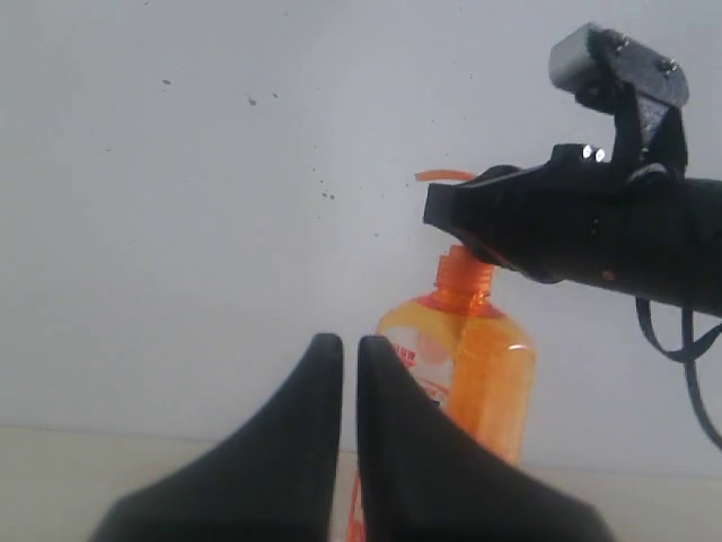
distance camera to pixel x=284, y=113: 23.6 in
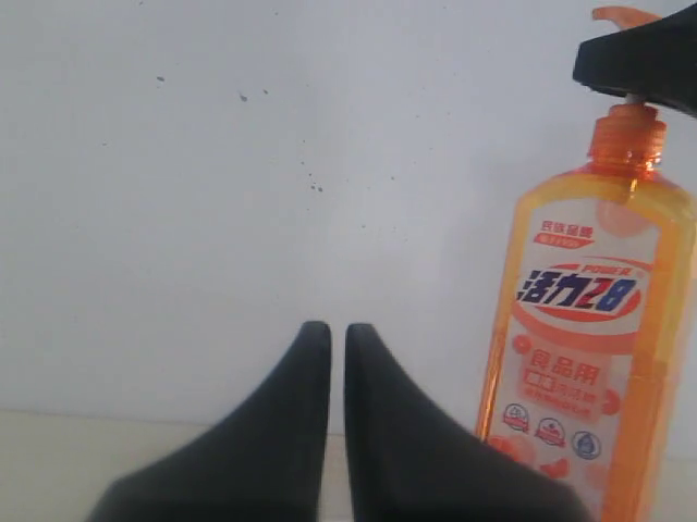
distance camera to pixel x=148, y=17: 22.3 in
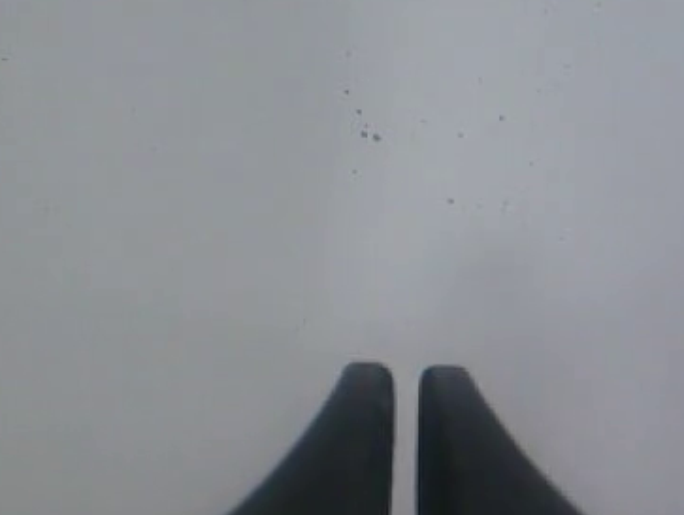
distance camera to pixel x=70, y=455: 27.8 in
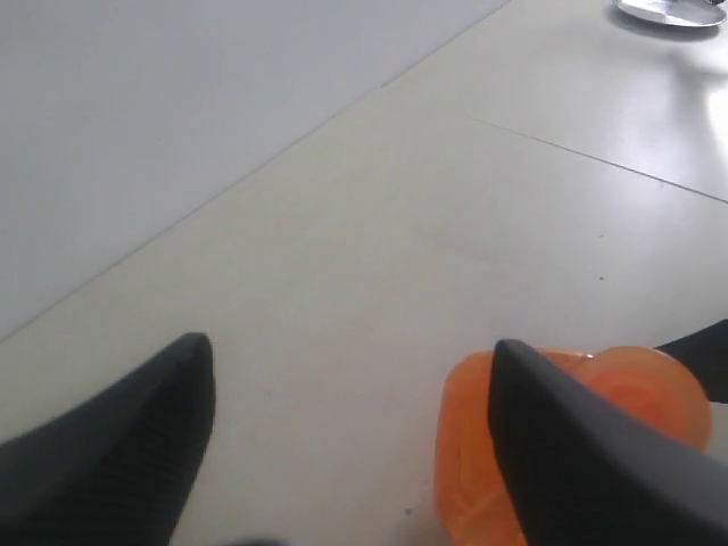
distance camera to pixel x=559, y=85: 32.8 in
